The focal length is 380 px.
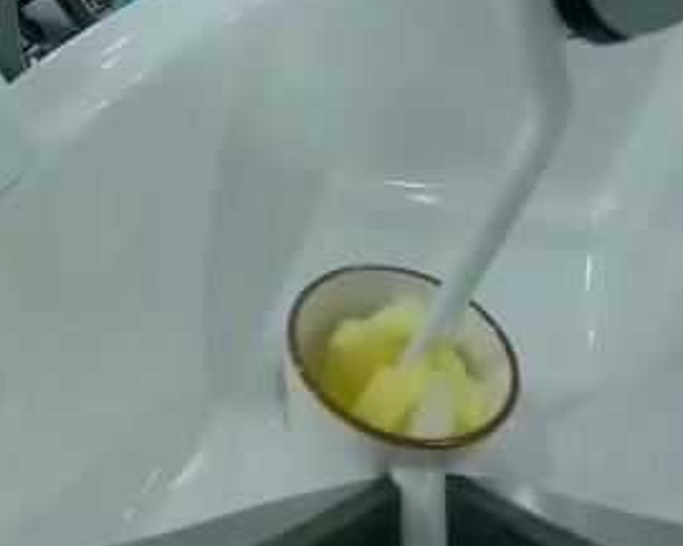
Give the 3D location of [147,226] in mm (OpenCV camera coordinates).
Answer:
(-108, -26, 208)

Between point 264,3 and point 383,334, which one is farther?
point 264,3

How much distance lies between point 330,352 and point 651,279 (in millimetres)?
177

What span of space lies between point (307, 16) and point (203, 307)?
20.3 cm

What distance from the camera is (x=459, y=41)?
0.678 ft

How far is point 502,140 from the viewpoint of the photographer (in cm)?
23.0

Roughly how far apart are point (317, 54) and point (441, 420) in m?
0.249

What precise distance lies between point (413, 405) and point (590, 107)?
20.7 centimetres

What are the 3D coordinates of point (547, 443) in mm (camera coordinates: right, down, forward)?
(104, 89, 165)

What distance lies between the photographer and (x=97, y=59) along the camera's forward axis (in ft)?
0.730

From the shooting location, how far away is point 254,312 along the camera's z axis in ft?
0.846

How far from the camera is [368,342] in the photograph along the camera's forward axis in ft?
0.418

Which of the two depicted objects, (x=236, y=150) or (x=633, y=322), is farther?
(x=236, y=150)

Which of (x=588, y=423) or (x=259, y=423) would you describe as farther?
(x=259, y=423)

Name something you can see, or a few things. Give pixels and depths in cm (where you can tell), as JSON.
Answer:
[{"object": "cup", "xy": [400, 357], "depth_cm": 12.2}, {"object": "white stem", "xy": [522, 170]}]

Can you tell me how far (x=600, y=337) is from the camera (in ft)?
0.597

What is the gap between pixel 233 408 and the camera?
22.9 cm

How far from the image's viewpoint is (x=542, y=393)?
179mm
